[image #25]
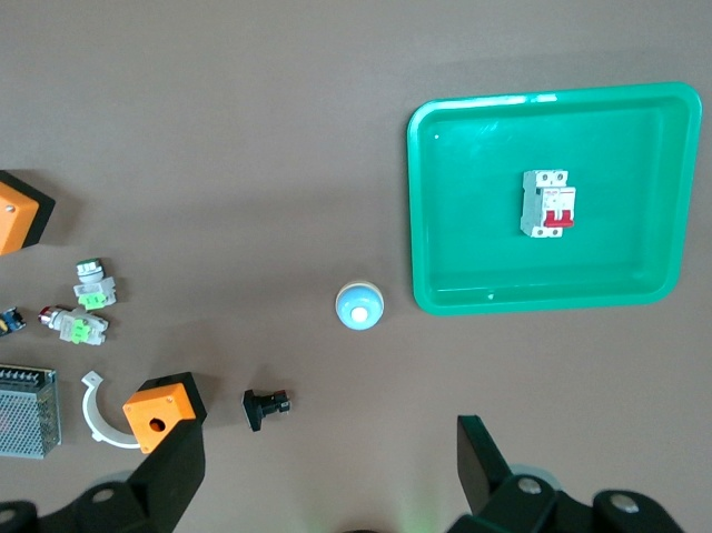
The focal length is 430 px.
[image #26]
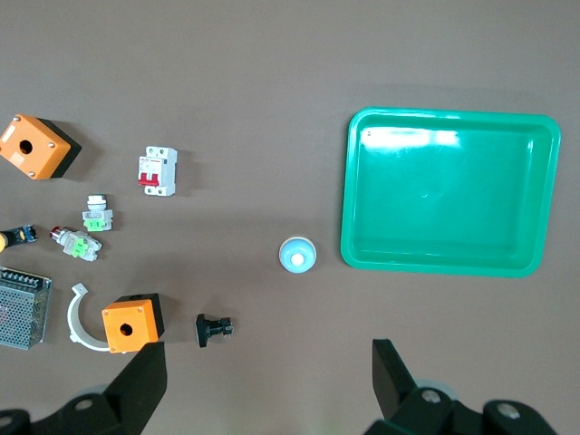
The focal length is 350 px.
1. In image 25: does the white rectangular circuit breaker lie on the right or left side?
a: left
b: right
b
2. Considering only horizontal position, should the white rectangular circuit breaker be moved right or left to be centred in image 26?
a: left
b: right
b
